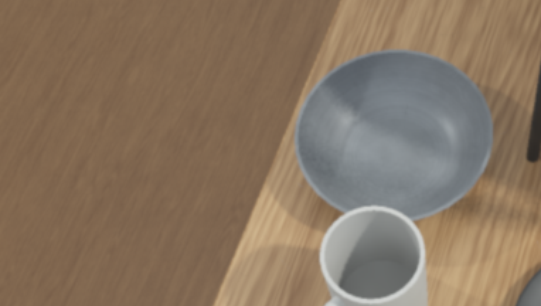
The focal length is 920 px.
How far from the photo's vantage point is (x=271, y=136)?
194.0cm

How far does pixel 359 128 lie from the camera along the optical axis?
0.83 m

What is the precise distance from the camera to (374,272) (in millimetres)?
761

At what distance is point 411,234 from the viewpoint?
2.233 ft

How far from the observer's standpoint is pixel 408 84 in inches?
32.60

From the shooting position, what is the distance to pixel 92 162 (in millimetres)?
1983

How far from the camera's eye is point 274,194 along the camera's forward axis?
32.19 inches

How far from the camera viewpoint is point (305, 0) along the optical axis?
2.10m

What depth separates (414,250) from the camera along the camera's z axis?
2.303 feet
